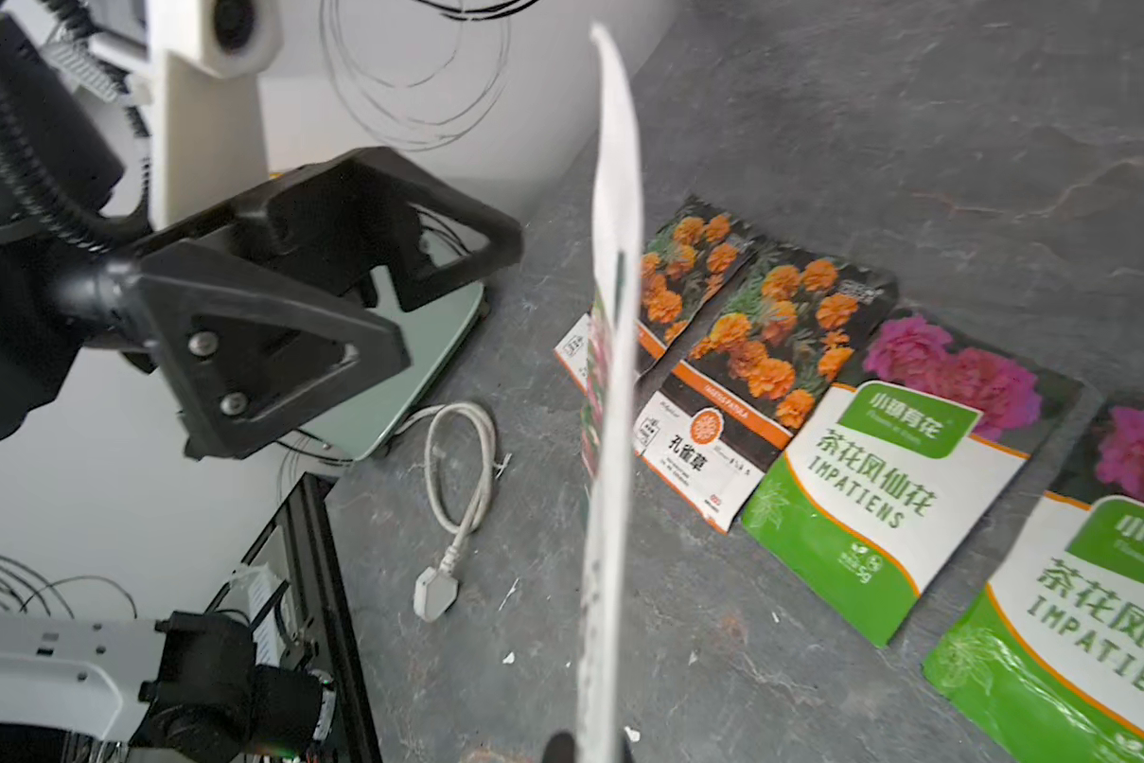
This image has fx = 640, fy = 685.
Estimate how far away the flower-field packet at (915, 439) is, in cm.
31.4
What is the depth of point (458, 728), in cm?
45.1
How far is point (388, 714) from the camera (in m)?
0.51
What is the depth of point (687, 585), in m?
0.38
